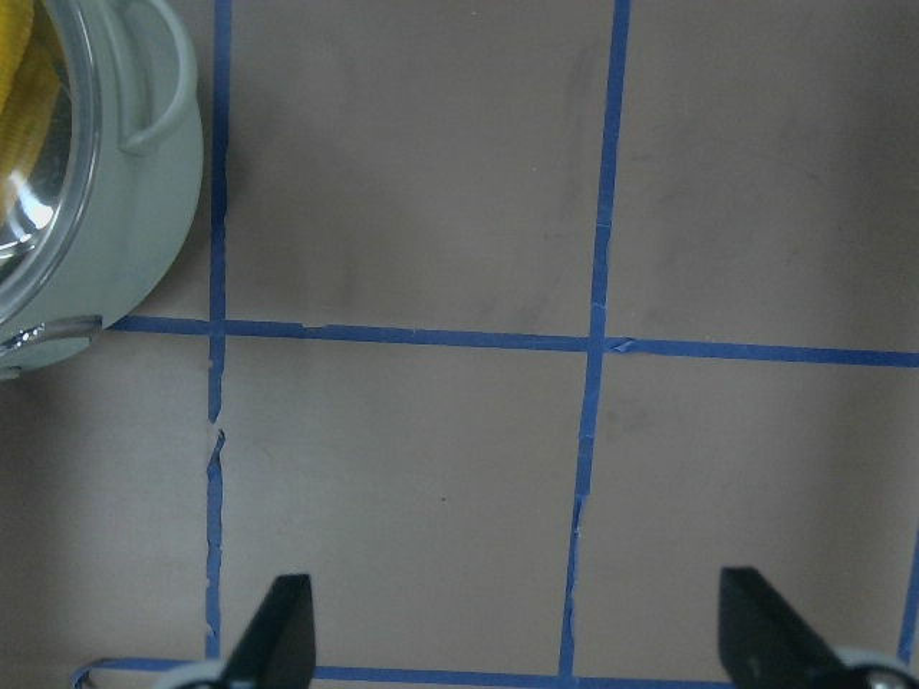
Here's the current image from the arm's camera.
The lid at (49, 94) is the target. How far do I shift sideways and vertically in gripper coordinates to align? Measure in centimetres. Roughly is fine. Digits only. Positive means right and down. (-25, -18)
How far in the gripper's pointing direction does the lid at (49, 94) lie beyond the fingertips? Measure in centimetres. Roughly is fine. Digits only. 23
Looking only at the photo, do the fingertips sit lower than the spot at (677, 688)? no
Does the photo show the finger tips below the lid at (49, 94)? yes
